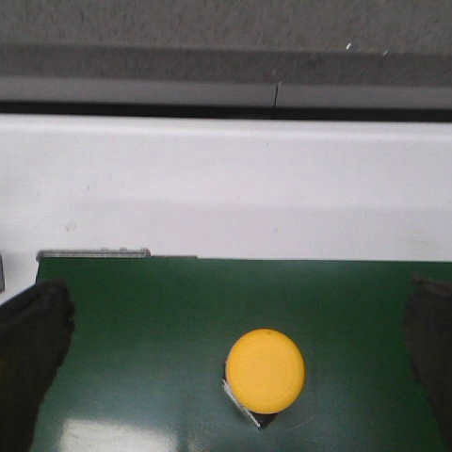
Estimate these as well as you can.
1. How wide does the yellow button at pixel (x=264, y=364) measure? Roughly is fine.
Looks like 4 centimetres.
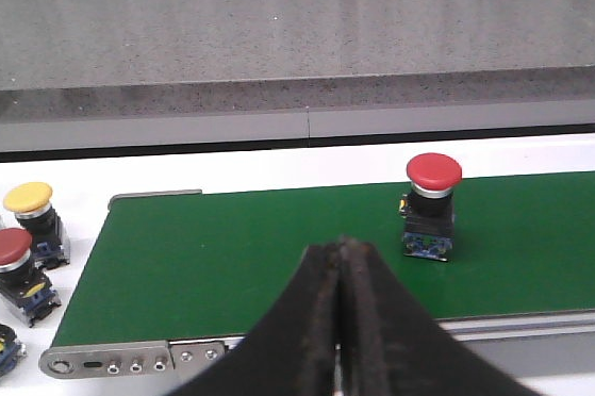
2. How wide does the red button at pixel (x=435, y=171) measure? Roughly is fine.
Looks like 4 centimetres.
